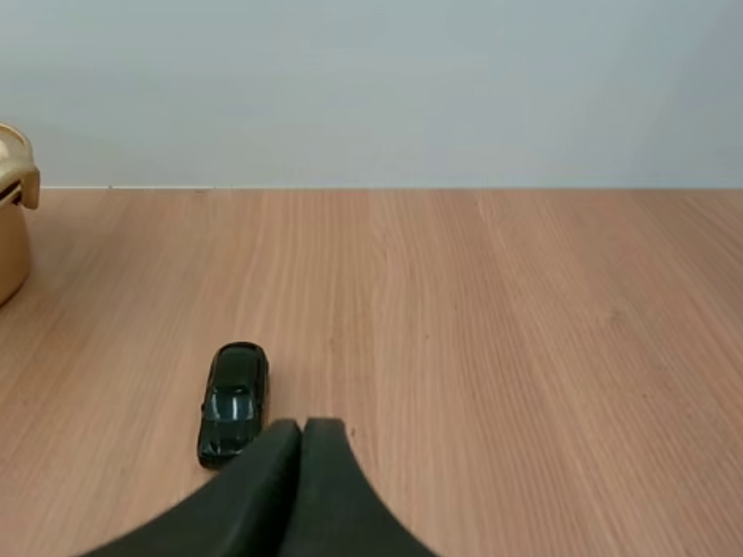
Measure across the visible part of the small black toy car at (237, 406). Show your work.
Physical size ~ 2.7 cm
Opposite edges: (205, 401), (264, 411)
Size in the image = sqrt((264 - 205)**2 + (411 - 401)**2) = 60 px
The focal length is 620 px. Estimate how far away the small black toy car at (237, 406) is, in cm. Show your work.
Distance = focal length * physical size / size in the image = 620 * 2.7 / 60 = 27.9 cm
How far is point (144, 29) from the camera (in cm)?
41.7
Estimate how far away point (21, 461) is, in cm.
26.7
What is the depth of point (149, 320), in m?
0.351
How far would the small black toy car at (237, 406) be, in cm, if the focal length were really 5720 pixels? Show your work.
Distance = focal length * physical size / size in the image = 5720 * 2.7 / 60 = 257.4 cm
